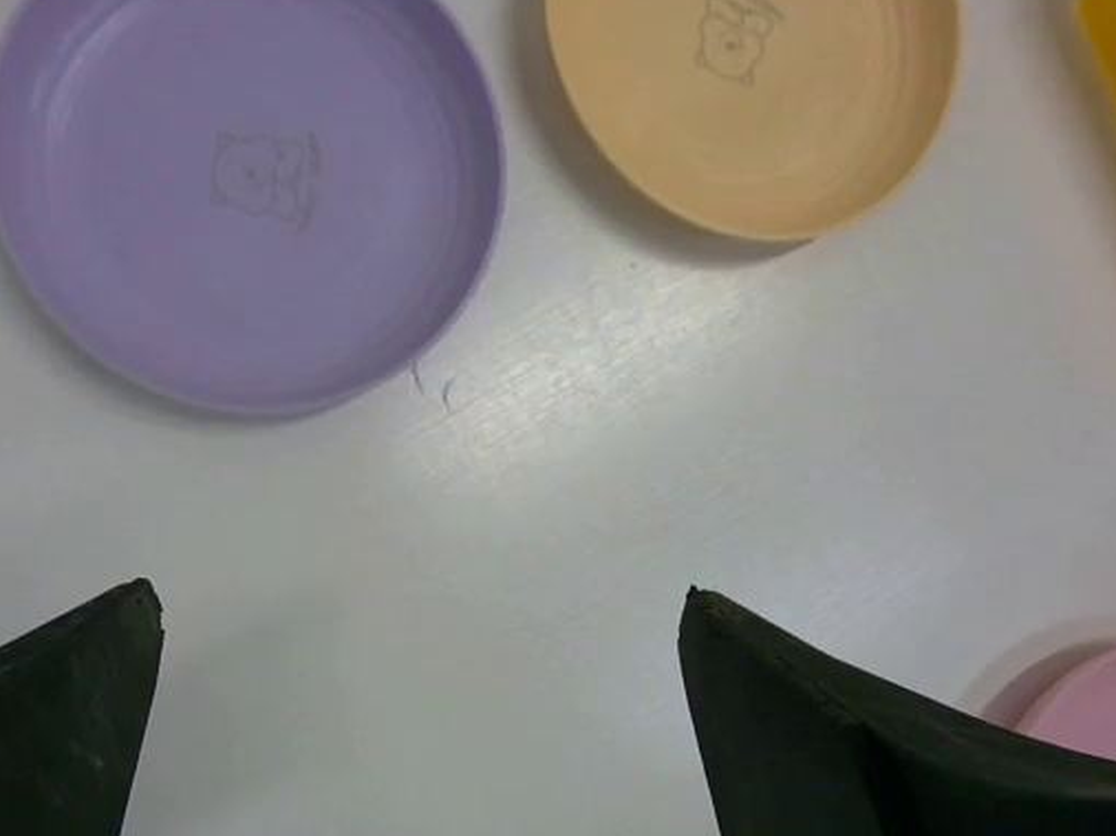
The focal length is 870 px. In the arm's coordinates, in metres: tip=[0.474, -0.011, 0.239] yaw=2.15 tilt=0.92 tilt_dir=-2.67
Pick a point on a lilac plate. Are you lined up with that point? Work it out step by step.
Lilac plate: pixel (248, 170)
Spot straight below the gripper: (369, 569)
Gap right in the picture: about -0.051 m
Gap up in the picture: about 0.163 m
Picture right, in the arm's axes = (cos(yaw), sin(yaw)) = (cos(2.15), sin(2.15)) = (-0.547, 0.837)
Picture up, in the arm's axes = (-sin(yaw), cos(yaw)) = (-0.837, -0.547)
Move = gap right * picture right + gap up * picture up = -0.051 * (-0.547, 0.837) + 0.163 * (-0.837, -0.547) = (-0.109, -0.132) m
New position = tip + move = (0.474, -0.011) + (-0.109, -0.132) = (0.365, -0.143) m
Length of the move = sqrt((-0.109)^2 + (-0.132)^2) = 0.171 m
Lined up (within 0.02 m)? 0.171 >= 0.02, so no
